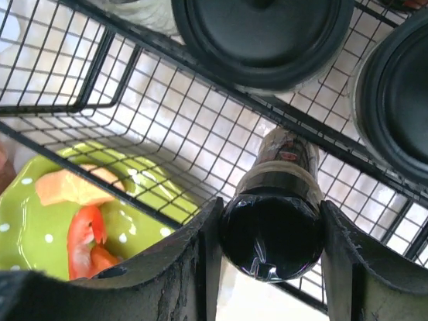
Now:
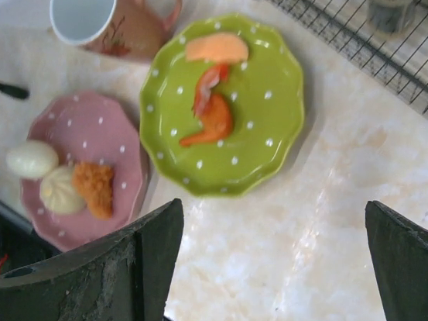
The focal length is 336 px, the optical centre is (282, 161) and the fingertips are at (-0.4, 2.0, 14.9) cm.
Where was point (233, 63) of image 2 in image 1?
[108, 199]
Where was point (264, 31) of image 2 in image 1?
[135, 160]
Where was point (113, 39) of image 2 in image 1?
out of view
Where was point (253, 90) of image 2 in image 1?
[144, 227]
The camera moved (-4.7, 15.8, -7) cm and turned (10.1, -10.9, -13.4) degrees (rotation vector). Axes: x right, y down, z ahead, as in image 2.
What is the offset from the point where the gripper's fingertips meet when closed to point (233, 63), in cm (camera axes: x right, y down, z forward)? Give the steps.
Match in image 1: (108, 199)
Lens distortion: small
With the camera's turn undone = (108, 199) rotated by (-10.1, 10.9, 13.4) degrees = (169, 222)
Shift in y = 222 - 63 = 159 px
Pixels from centre = 222 - 161 = 61 px
Depth = (focal length * move down - pixels from centre * move ahead) / shift = (336 * 15.8 - 61 * (-7)) / 159 = (5308.8 - (-427)) / 159 = 5735.8 / 159 = 36.1 cm
Right of the camera = (x - centre x) * depth / focal length = (233 - 282) * 36.1 / 336 = -5.3 cm
Down from the camera = (y - centre y) * depth / focal length = (63 - 161) * 36.1 / 336 = -10.5 cm
From the fingertips = (right, down, depth) - fingertips = (-5.3, -10.5, 36.1) - (-0.4, 2.0, 14.9) = (-4.9, -12.5, 21.2) cm
Between the fingers? no
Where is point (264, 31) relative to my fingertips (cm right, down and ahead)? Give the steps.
Match in image 1: (135, 160)
Lens distortion: small
With the camera's turn undone = (135, 160) rotated by (-10.1, 10.9, 13.4) degrees = (202, 192)
Shift in y = 192 - 31 = 161 px
Pixels from centre = 192 - 161 = 31 px
Depth = (focal length * move down - pixels from centre * move ahead) / shift = (336 * 15.8 - 31 * (-7)) / 161 = (5308.8 - (-217)) / 161 = 5525.8 / 161 = 34.3 cm
Right of the camera = (x - centre x) * depth / focal length = (264 - 282) * 34.3 / 336 = -1.8 cm
Down from the camera = (y - centre y) * depth / focal length = (31 - 161) * 34.3 / 336 = -13.3 cm
From the fingertips = (right, down, depth) - fingertips = (-1.8, -13.3, 34.3) - (-0.4, 2.0, 14.9) = (-1.4, -15.3, 19.4) cm
Between the fingers? no
